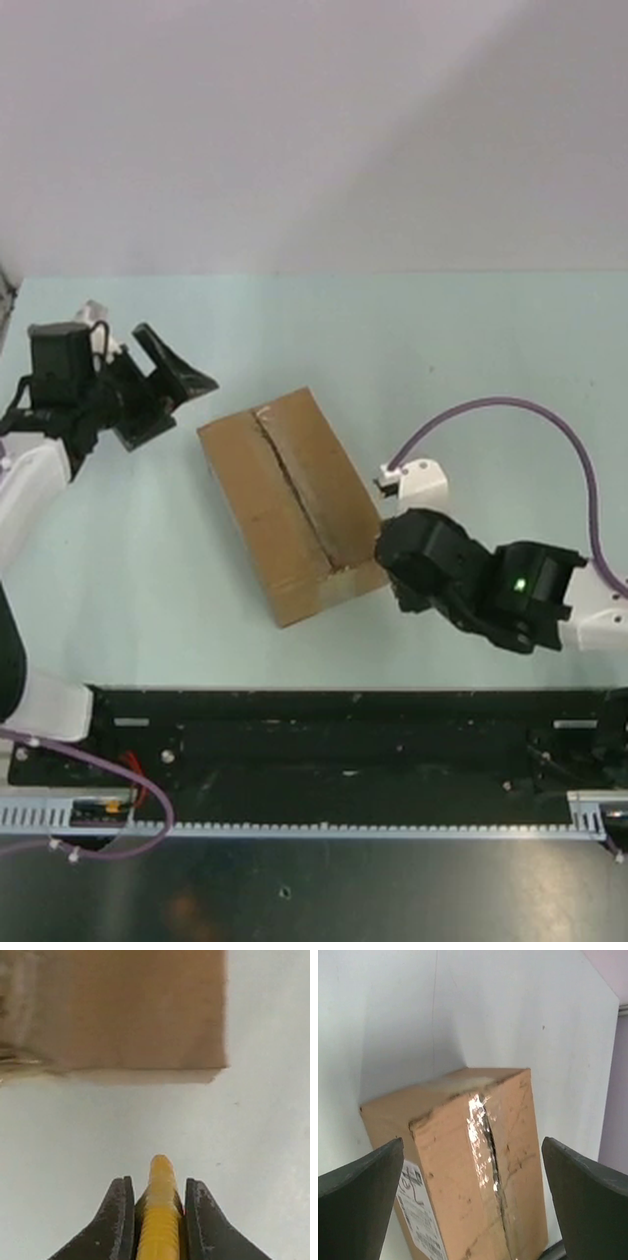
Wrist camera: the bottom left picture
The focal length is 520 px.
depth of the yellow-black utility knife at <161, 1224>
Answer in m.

0.110

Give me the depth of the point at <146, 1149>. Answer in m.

0.279

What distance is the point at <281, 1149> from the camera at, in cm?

27.3

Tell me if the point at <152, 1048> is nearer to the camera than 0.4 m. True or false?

true

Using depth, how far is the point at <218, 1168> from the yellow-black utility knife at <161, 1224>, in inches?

6.7

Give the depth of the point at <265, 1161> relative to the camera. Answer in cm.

27.4

